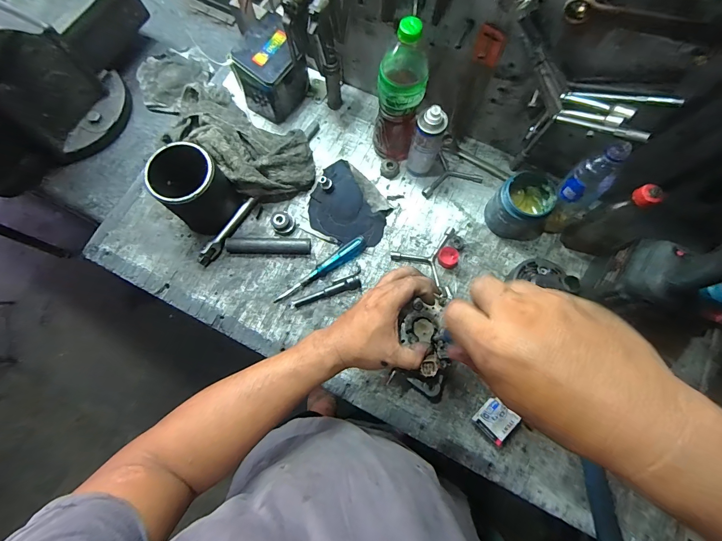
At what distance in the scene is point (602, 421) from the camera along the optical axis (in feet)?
0.615

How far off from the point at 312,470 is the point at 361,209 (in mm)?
460

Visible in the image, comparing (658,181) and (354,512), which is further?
(658,181)

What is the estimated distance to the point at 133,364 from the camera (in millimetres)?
1520

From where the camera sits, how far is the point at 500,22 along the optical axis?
490mm

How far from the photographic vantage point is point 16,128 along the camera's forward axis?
63.7 cm

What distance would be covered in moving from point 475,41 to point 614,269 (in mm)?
434

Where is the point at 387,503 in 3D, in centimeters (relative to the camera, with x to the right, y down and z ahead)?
(2.5, 21.7, 32.1)

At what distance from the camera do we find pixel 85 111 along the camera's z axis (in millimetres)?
737

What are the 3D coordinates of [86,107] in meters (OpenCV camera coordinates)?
(-0.583, -0.348, 0.734)

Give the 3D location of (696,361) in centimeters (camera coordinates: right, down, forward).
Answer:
(61.3, 16.7, 63.0)

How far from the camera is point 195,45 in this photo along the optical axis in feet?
2.782

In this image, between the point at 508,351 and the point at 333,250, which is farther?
the point at 333,250

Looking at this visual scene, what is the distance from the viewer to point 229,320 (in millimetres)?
633

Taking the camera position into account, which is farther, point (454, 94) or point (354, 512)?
point (454, 94)

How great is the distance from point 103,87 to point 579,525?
123.0 cm

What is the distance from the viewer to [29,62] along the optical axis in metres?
0.598

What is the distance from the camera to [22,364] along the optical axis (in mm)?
1403

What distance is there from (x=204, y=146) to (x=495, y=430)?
28.50 inches

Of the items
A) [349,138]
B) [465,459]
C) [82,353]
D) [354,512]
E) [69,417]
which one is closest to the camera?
[354,512]

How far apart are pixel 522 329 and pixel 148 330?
1719 mm

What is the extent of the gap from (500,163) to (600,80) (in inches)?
9.34

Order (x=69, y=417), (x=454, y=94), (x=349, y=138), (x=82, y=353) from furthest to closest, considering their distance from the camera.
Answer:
(x=82, y=353) → (x=69, y=417) → (x=349, y=138) → (x=454, y=94)
